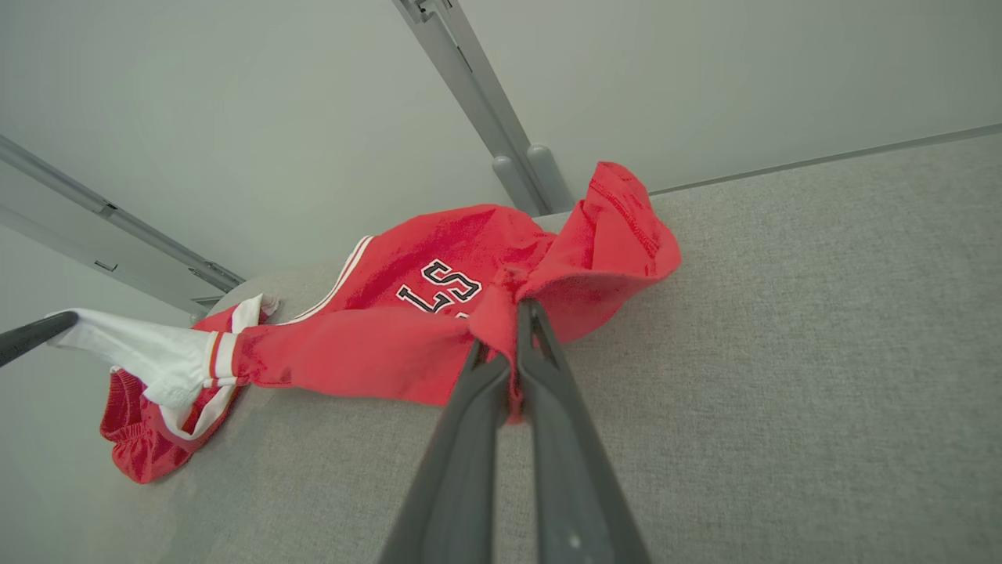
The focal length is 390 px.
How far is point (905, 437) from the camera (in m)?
0.166
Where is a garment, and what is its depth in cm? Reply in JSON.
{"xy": [436, 279], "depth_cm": 35.6}
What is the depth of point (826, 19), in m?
0.416
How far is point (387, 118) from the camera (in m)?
0.638
